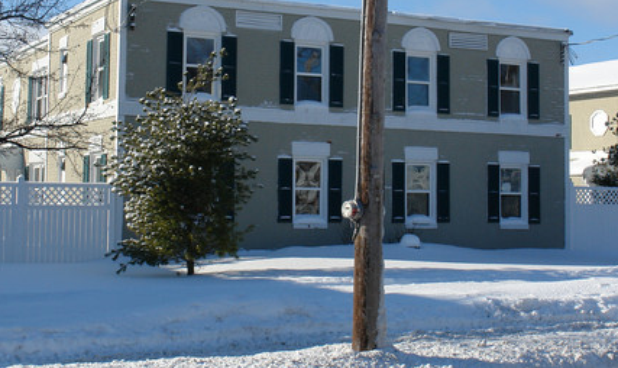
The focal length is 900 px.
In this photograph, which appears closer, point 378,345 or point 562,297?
point 378,345

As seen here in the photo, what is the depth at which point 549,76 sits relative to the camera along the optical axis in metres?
24.2

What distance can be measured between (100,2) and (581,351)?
1484 cm

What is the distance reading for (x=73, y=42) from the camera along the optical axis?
22.5 m

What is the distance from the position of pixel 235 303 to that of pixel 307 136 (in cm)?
1035

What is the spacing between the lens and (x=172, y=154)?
1429cm

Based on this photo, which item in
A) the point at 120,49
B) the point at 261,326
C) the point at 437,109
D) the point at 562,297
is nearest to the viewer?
the point at 261,326

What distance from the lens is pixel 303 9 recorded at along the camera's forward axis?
21.2 meters

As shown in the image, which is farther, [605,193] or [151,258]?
[605,193]

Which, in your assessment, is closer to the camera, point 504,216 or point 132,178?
point 132,178

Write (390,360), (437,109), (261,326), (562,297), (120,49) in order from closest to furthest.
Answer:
(390,360) < (261,326) < (562,297) < (120,49) < (437,109)

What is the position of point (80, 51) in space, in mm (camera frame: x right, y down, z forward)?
(-5686, -3291, 22117)

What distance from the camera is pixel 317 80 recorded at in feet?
70.9

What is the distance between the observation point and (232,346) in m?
10.1

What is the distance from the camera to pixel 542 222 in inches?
945

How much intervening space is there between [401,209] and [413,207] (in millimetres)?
481

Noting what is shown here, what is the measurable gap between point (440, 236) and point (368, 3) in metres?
14.7

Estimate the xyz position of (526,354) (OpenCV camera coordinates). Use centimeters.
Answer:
(207, 162, 872)

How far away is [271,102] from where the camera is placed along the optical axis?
2097 centimetres

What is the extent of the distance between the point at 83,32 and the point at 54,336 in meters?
13.5

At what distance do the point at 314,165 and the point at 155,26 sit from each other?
16.5ft

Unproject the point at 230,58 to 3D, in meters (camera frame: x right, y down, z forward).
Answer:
(-1.78, -2.86, 20.41)

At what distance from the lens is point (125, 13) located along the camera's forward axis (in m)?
19.2
